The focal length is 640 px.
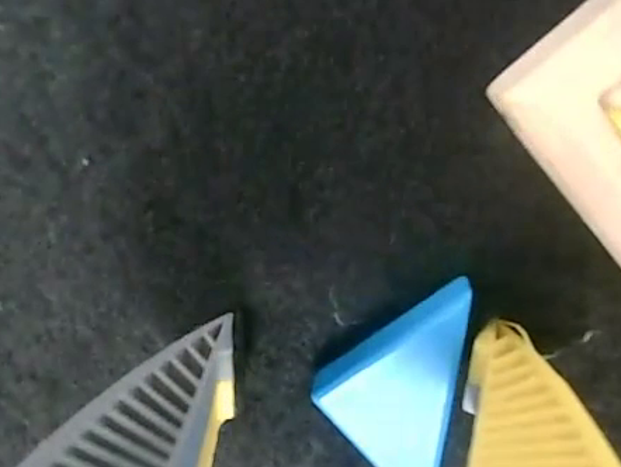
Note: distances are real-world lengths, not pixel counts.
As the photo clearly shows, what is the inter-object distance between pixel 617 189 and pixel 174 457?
0.251ft

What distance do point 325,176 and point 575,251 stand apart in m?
0.04

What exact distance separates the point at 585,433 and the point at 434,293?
0.098 ft

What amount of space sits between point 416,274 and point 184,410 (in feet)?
0.14

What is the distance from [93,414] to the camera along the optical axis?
0.310 ft

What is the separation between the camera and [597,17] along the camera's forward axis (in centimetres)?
9.0

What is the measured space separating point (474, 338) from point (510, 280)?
0.01m

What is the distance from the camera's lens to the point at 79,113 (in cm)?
9.4

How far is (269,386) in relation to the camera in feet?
0.37

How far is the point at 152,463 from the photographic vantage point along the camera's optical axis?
0.09m

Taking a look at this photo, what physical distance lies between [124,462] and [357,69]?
0.06 metres

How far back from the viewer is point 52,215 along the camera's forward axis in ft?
0.33

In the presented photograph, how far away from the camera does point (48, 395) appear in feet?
0.38

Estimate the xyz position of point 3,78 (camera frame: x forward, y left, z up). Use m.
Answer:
(0.092, 0.045, 0.023)

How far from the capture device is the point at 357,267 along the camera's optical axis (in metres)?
0.10

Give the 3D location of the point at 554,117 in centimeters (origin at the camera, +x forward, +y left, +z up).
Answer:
(9.5, -3.5, 1.7)

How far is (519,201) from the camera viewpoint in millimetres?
101

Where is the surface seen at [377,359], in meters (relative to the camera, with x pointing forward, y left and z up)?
(0.109, -0.011, -0.021)
